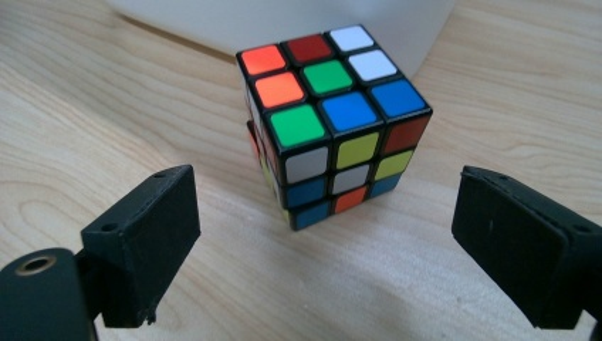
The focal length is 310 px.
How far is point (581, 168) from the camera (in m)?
0.16
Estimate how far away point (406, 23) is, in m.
0.13
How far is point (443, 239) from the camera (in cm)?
13.8
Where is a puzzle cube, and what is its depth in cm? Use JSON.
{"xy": [340, 110], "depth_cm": 10.4}
